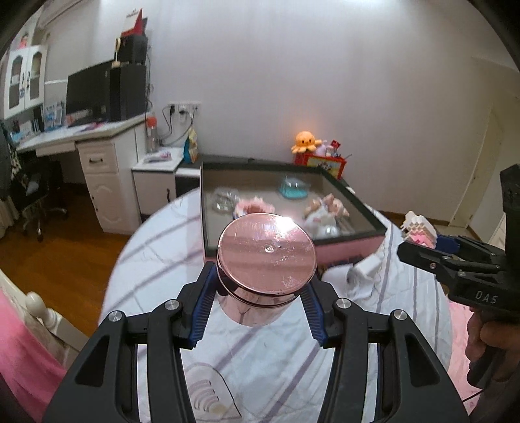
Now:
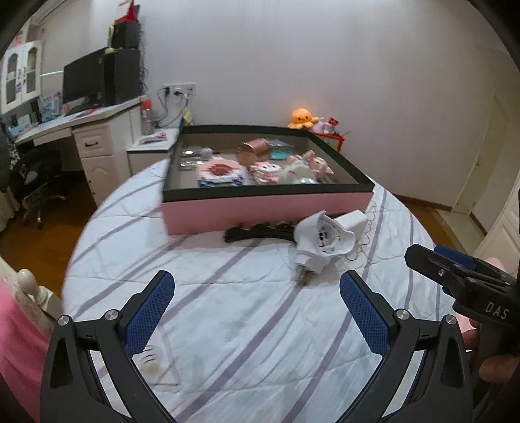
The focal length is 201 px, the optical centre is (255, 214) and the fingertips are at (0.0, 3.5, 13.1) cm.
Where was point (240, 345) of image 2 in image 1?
[287, 379]
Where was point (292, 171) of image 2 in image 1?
[318, 220]
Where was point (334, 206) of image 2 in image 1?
[353, 251]
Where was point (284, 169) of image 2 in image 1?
[309, 217]
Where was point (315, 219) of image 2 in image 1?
[345, 272]
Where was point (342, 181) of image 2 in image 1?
[360, 226]
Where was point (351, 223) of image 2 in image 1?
[369, 269]
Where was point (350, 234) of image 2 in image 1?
[369, 281]
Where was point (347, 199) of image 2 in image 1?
[364, 244]
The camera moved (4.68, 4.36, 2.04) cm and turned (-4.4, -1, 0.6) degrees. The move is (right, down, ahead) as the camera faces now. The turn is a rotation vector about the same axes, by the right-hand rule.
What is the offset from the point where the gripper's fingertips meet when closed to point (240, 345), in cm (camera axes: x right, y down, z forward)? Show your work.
In image 1: (287, 379)
Lens distortion: too large to triangulate
Depth ≈ 13.2 cm
Right of the camera ≈ -1.2 cm
Down from the camera ≈ 10.2 cm
From the fingertips = (right, down, depth) - fingertips = (-1.2, 10.2, 13.2) - (0.0, 3.5, 13.1) = (-1.2, 6.7, 0.1) cm
Is that point where the fingertips would close? no
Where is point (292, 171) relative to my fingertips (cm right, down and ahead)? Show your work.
In image 1: (318, 220)
Lens distortion: small
Without the rotation = (318, 220) rotated by (4.4, 1, -0.6) degrees = (322, 204)
Shift in y = 204 - 171 = 33 px
Pixels from centre = 204 - 214 = -10 px
Depth = (focal length · move down - pixels from centre · move ahead) / shift = (201 · 4.36 - (-10) · 2.04) / 33 = (876.36 - (-20.4)) / 33 = 896.76 / 33 = 27.2 cm
Right of the camera ≈ 5.2 cm
Down from the camera ≈ -5.9 cm
From the fingertips = (right, down, depth) - fingertips = (5.2, -5.9, 27.2) - (0.0, 3.5, 13.1) = (5.2, -9.4, 14.1) cm
Is that point where the fingertips would close? no
